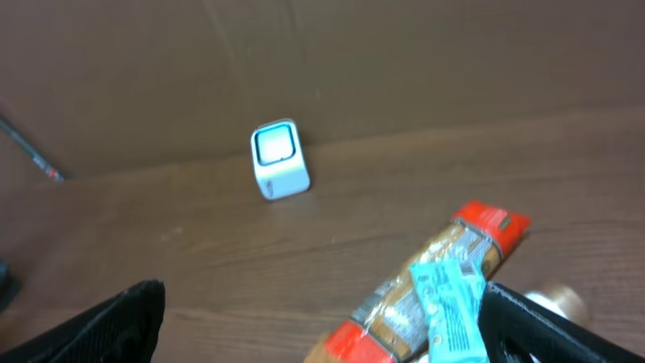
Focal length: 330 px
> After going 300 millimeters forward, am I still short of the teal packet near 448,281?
No.
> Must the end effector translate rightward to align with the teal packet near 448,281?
Yes.
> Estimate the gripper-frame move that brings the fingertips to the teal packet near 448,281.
Right by 135 millimeters / down by 168 millimeters / forward by 196 millimeters.
